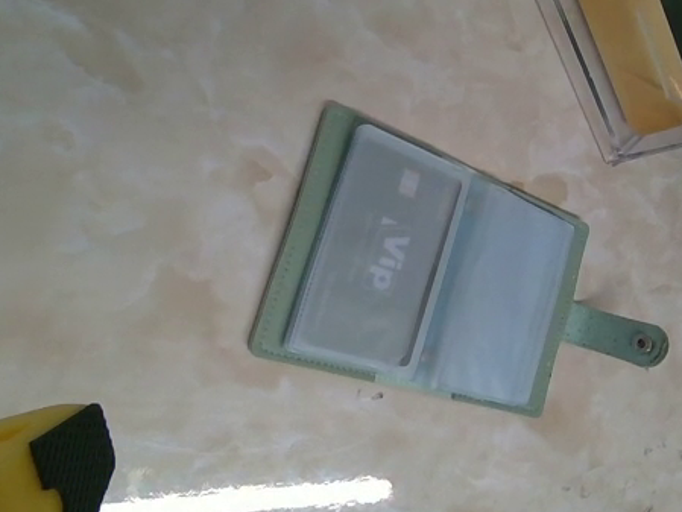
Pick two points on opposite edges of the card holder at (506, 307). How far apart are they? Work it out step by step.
Actual size ≈ 10.1 cm
Opposite edges: (440, 393), (508, 185)
Apparent size = √((508 - 440)² + (393 - 185)²) = 219 px
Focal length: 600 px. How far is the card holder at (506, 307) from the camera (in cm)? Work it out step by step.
Depth = focal length · actual size / apparent size = 600 · 10.1 / 219 = 27.7 cm
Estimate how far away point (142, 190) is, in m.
0.21
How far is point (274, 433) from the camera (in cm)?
23.7
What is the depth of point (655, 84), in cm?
30.8
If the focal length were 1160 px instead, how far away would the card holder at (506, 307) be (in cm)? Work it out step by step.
Depth = focal length · actual size / apparent size = 1160 · 10.1 / 219 = 53.5 cm
